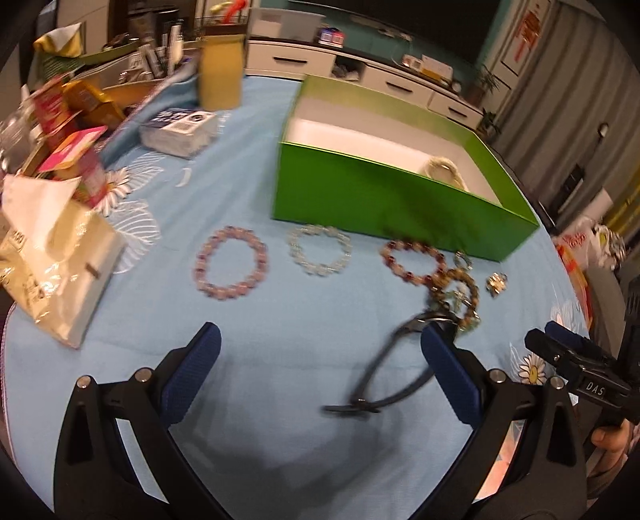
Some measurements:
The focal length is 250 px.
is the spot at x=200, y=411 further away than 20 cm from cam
no
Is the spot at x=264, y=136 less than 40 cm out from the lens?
yes
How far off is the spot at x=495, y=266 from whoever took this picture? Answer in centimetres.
around 23.9 cm
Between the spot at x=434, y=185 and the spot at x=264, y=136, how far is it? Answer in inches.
around 8.1 in
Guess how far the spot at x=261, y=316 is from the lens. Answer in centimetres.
around 15.2 cm
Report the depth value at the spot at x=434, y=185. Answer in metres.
around 0.162 m
